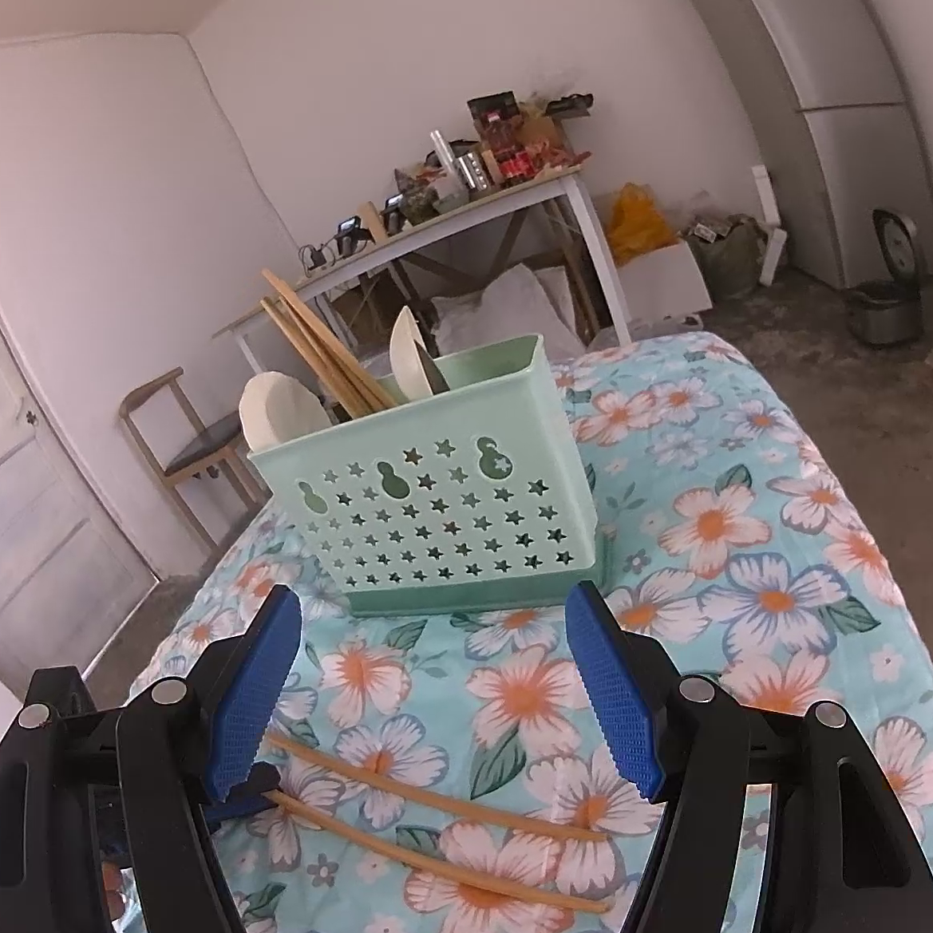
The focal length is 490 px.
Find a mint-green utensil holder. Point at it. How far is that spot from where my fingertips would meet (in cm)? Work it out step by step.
Where the fingertips would meet: pixel (440, 608), depth ≈ 12.9 cm
Mint-green utensil holder: pixel (455, 500), depth ≈ 25.7 cm
Forward = object depth - fingertip depth = 25.7 - 12.9 = 12.8 cm
Right of the fingertips ≈ 0.9 cm
Down from the fingertips ≈ -2.3 cm
Straight-line distance = sqrt(forward^2 + right^2 + down^2) = sqrt(12.8^2 + 0.9^2 + (-2.3)^2) = 13.0 cm
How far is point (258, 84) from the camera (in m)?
1.970
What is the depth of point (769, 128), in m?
1.274
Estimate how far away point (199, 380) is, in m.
1.929
